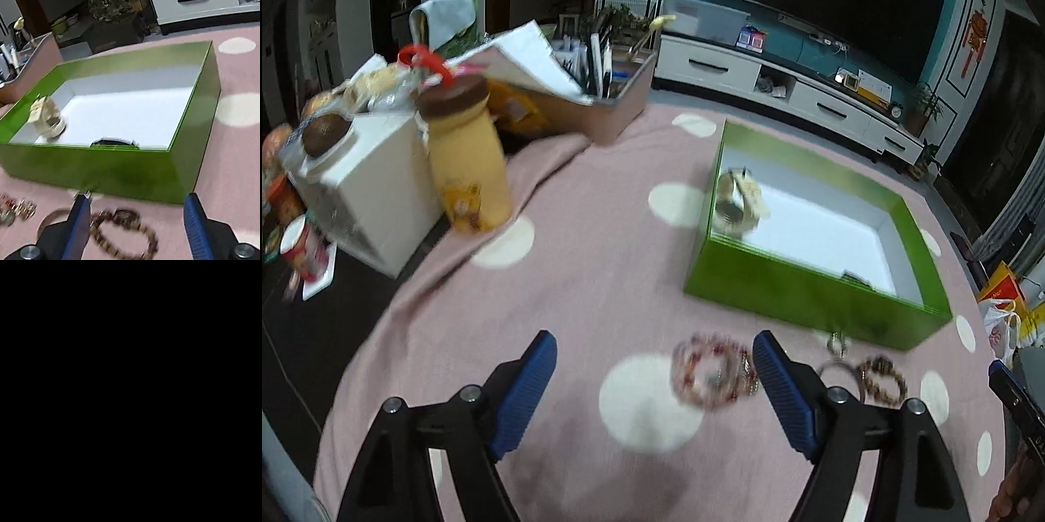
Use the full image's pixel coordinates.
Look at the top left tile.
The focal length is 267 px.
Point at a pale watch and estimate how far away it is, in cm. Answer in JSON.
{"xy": [47, 119], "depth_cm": 39.1}
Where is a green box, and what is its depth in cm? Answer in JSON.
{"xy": [99, 164], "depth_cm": 23.6}
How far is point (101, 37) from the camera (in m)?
1.814
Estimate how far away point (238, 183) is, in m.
0.236
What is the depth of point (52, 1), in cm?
296.7
